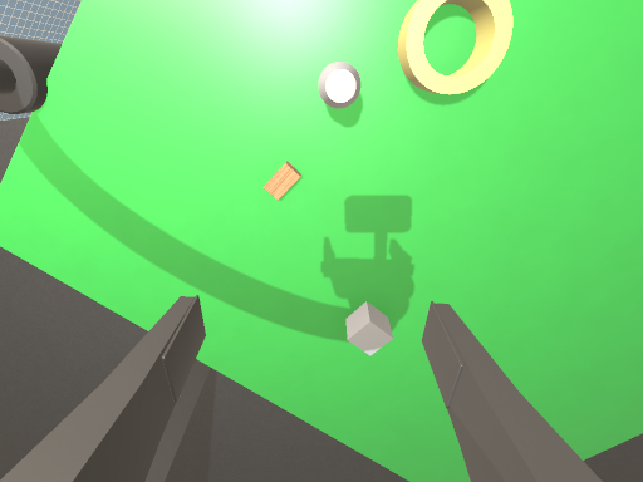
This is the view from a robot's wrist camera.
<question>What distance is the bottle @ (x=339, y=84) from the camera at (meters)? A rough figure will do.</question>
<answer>0.31 m</answer>
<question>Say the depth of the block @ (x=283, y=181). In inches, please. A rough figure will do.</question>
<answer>18 in</answer>
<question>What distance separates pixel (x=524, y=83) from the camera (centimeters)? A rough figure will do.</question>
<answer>41 cm</answer>
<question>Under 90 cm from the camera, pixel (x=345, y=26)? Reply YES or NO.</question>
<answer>YES</answer>
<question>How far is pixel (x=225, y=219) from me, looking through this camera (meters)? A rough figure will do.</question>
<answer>0.51 m</answer>
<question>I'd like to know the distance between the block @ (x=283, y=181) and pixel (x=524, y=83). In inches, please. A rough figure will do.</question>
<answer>13 in</answer>
